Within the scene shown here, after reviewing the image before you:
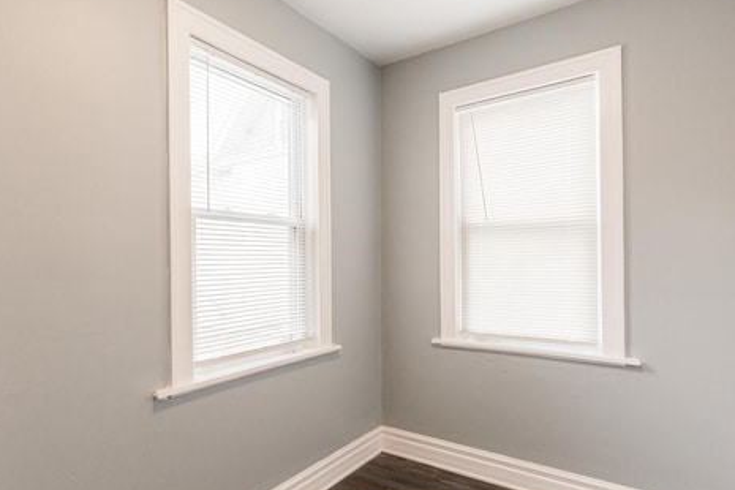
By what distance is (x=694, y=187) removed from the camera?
1.99 m

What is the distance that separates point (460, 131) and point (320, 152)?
0.91m

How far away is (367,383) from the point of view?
9.16 feet

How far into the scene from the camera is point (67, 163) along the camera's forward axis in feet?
4.77

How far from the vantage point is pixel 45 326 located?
137cm

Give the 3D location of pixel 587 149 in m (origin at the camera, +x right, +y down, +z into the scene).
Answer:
(1.17, -0.50, 2.28)

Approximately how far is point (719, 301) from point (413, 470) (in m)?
1.86

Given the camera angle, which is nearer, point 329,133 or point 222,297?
point 222,297

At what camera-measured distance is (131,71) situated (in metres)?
1.64

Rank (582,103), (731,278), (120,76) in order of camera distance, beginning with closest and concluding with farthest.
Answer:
(120,76), (731,278), (582,103)

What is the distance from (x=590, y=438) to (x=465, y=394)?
0.70m

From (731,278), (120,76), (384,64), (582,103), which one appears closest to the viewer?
(120,76)

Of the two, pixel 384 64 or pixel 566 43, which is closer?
pixel 566 43

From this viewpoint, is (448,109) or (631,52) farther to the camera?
(448,109)

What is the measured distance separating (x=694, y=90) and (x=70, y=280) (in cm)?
271

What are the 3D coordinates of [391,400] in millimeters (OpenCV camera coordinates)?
(161, 1070, 2871)

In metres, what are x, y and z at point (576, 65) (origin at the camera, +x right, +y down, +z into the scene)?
(1.10, -0.94, 2.28)

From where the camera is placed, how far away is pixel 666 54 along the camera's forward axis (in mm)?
2067

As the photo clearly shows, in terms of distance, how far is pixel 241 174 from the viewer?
2.09m

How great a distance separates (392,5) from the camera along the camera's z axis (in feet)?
7.71

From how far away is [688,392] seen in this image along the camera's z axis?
1960 mm

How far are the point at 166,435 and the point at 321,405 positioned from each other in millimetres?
930

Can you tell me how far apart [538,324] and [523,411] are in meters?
0.50
